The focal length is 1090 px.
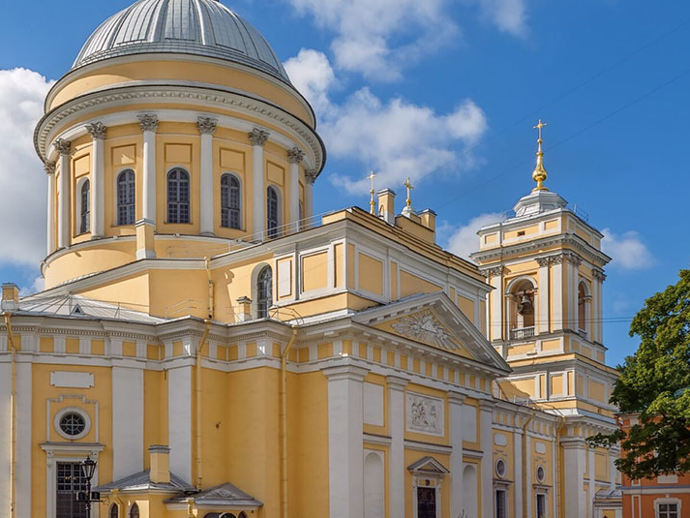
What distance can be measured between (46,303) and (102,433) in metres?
5.80

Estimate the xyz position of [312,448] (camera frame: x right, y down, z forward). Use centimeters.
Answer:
(-97, 557, 3231)

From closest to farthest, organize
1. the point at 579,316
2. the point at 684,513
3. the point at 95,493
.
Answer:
the point at 95,493, the point at 684,513, the point at 579,316

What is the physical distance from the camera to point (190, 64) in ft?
127

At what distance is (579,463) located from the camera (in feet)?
162

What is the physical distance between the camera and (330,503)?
31483 millimetres

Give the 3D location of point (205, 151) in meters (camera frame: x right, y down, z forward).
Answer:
(-4.90, -3.78, 38.14)

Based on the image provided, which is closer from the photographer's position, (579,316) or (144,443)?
(144,443)

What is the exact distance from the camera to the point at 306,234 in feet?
111

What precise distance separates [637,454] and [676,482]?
5.70 m

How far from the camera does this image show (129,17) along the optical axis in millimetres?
41322

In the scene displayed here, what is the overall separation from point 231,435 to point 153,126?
38.6 feet

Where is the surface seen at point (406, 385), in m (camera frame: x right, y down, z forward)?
(1.93, 3.95, 34.27)

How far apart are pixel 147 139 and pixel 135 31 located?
501 cm

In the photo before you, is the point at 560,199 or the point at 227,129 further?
the point at 560,199

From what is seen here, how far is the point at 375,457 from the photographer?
32839mm

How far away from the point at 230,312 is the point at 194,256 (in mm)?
2815

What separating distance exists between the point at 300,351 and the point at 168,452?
16.6 ft

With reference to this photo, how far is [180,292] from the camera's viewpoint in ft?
118

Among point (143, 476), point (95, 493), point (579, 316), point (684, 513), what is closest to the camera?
point (95, 493)

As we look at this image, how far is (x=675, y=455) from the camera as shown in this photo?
103 ft

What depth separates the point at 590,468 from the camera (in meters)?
50.6

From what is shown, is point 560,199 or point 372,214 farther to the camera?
point 560,199
